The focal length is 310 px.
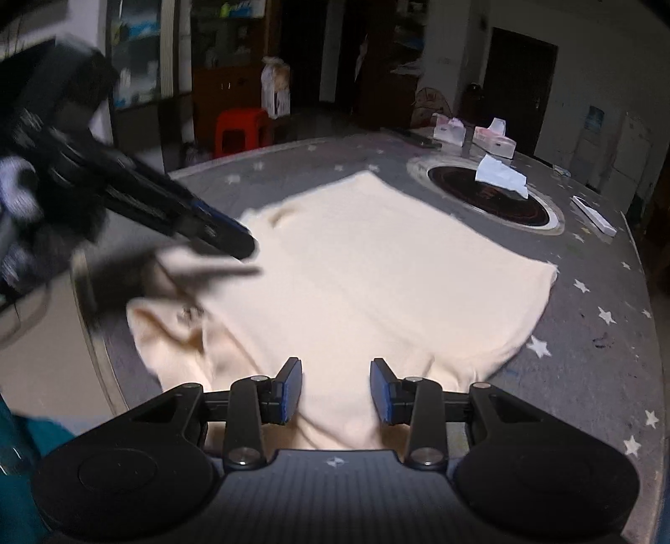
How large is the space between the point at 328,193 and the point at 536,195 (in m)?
0.47

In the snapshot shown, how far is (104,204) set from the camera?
11.9 cm

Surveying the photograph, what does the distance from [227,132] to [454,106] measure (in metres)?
3.19

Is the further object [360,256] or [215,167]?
[215,167]

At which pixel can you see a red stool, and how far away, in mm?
(241, 130), 1777 mm

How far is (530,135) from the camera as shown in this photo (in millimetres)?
3556

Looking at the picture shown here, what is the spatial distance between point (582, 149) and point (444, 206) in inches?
183.92

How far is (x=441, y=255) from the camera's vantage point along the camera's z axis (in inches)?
11.40

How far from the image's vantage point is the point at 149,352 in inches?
6.44

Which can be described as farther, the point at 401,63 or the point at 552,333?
the point at 401,63

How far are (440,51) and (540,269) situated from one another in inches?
172.49

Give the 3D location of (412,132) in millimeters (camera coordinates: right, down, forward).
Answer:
(212, -428, 754)

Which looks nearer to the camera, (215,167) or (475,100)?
(215,167)

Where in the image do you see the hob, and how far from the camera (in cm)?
(490, 195), 47.7 cm

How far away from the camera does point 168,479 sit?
0.04m

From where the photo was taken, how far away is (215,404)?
87 mm

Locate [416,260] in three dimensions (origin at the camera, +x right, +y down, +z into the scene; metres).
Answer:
(0.076, -0.027, 0.280)

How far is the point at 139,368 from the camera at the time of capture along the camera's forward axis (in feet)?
0.57

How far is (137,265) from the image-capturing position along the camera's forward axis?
252 mm
